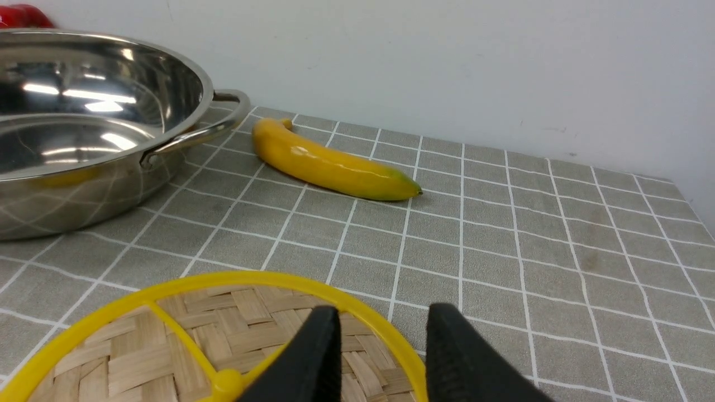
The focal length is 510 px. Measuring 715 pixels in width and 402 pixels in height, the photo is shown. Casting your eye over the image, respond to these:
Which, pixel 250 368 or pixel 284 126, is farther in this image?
pixel 284 126

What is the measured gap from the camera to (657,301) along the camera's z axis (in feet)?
1.101

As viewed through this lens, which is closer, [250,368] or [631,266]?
[250,368]

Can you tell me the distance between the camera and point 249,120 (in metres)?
0.492

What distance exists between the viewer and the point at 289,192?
0.391 metres

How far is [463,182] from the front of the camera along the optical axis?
443 millimetres

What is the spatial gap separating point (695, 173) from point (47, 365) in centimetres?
54.9

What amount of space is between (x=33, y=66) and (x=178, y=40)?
0.438 feet

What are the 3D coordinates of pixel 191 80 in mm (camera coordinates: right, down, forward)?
(-131, -99, 403)

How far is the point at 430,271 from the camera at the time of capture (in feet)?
1.089

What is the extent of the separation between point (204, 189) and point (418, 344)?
0.663 ft

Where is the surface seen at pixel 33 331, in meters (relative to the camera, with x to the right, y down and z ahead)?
(-0.165, 0.064, 0.259)

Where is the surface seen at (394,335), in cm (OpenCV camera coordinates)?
(1.9, 6.7, 26.2)

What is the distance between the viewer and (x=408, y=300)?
0.306 metres

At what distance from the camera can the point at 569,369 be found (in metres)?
0.275

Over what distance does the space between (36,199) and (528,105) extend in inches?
16.03

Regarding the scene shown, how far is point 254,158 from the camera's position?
430 millimetres

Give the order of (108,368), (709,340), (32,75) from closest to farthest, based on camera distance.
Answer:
(108,368) → (709,340) → (32,75)

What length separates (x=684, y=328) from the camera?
31.6 centimetres

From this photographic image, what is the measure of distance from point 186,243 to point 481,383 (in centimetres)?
28.8

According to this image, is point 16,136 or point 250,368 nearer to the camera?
point 250,368

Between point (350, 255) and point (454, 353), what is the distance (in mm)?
254

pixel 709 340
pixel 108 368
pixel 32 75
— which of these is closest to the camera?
pixel 108 368
